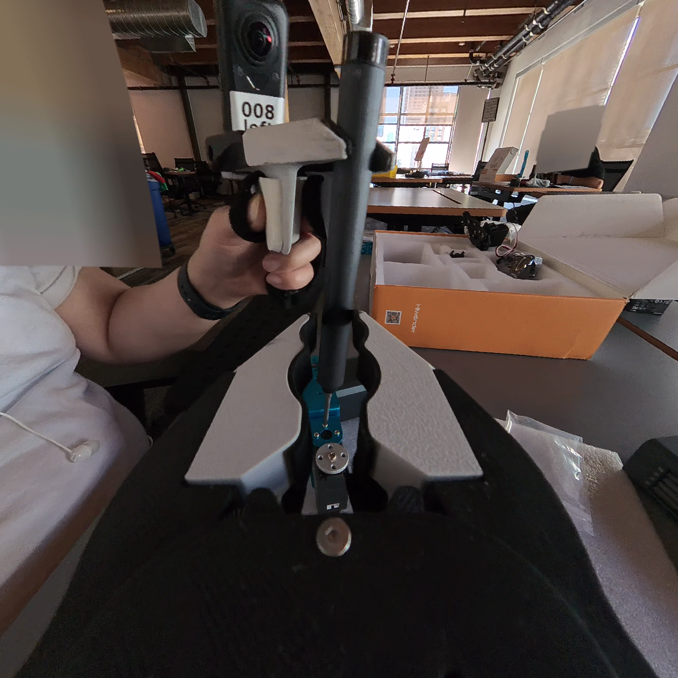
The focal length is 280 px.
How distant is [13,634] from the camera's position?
5.72 inches

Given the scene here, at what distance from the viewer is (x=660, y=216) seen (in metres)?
0.551

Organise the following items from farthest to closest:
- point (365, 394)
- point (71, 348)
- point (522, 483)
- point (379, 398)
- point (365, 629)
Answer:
point (71, 348) → point (365, 394) → point (379, 398) → point (522, 483) → point (365, 629)

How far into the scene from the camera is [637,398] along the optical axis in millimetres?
306

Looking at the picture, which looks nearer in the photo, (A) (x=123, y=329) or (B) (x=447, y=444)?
(B) (x=447, y=444)

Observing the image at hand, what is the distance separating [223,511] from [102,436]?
263 mm

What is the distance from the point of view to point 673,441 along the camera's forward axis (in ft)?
0.690

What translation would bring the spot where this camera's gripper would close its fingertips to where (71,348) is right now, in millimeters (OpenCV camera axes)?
(-263, 23, 128)

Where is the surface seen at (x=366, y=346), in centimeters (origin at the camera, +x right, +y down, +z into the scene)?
(1.0, 0.3, 10.7)

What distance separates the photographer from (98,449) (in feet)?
0.766

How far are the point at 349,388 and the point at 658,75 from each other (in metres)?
5.936

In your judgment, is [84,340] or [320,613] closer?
[320,613]

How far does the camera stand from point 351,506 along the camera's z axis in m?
0.203

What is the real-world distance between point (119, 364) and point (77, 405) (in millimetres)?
150

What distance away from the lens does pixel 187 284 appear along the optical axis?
0.876 feet

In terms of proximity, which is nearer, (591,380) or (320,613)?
(320,613)

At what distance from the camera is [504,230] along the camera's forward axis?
21.48 inches

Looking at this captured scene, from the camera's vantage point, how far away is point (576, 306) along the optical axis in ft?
1.076

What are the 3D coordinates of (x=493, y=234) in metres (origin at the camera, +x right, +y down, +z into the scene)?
(0.298, -0.201, 0.548)

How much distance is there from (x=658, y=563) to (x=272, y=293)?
12.34 inches

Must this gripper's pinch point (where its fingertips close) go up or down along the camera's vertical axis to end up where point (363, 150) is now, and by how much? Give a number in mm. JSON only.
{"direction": "up", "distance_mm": 60}

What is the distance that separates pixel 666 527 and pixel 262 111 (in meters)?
0.409

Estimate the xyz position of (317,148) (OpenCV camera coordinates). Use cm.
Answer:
(-0.8, -7.4, 11.1)

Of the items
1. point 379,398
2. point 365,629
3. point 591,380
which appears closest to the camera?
point 365,629

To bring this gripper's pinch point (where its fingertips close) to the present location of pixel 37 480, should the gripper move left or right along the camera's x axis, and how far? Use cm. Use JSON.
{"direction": "left", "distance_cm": 20.5}

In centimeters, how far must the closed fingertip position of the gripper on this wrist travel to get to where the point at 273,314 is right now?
28.1

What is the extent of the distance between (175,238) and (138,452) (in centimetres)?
451.0
